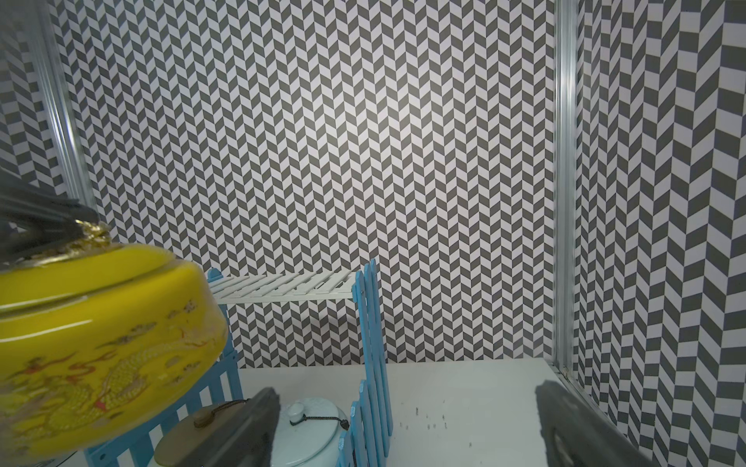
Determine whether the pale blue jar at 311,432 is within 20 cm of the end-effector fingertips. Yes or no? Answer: no
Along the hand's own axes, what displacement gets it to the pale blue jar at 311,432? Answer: left: 9.9 cm; down: 23.1 cm; forward: 11.8 cm
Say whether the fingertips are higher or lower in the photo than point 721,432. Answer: higher
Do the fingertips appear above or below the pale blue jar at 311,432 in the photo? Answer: above
